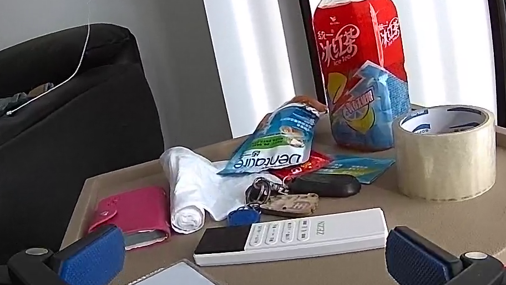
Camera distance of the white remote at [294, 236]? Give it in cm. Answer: 28 centimetres.
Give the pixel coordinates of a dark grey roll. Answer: No dark grey roll in view.
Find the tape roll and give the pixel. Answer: [446, 153]
